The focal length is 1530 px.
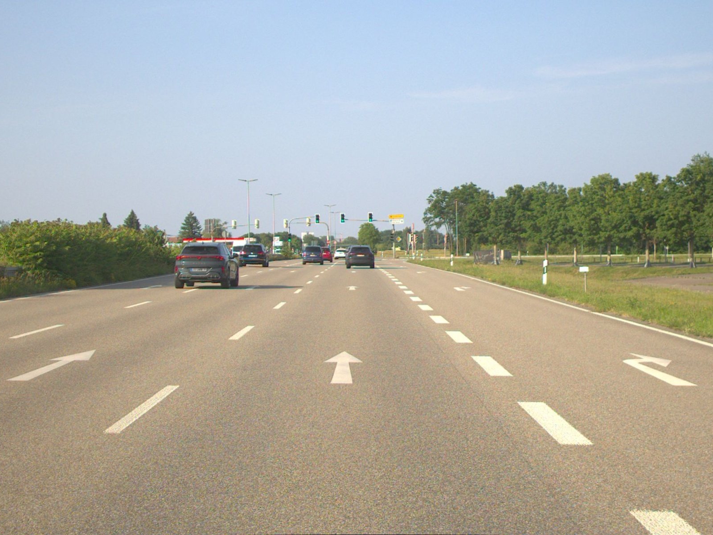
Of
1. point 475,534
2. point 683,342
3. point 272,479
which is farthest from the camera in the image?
point 683,342

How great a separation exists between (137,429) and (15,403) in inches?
93.9

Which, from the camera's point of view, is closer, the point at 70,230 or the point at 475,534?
the point at 475,534

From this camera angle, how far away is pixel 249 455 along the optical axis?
37.1 ft

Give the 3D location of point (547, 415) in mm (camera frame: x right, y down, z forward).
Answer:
(1728, 1326, 13804)

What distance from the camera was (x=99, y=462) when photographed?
10629 mm

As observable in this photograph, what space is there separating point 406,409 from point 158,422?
249cm

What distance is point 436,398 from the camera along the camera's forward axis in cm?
1534

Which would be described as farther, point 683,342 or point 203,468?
point 683,342

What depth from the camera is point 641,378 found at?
17696 mm

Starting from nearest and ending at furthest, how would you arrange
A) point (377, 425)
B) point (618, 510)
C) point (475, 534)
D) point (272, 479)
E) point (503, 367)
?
point (475, 534), point (618, 510), point (272, 479), point (377, 425), point (503, 367)

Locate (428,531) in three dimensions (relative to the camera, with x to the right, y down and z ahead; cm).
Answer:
(39, 141, 823)

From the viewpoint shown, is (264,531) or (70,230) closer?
(264,531)

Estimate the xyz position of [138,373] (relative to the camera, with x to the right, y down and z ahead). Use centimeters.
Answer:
(-254, 123, 1782)

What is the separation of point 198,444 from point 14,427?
1785mm

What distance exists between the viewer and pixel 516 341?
24.2 m

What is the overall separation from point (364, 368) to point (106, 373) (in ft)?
10.3

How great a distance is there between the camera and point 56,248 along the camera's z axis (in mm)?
50334

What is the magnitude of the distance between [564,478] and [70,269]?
1639 inches

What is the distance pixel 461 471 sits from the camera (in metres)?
10.4

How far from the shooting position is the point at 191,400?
1496 cm

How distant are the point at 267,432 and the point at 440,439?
1448 millimetres

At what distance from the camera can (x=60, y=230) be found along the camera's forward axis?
51.2 meters
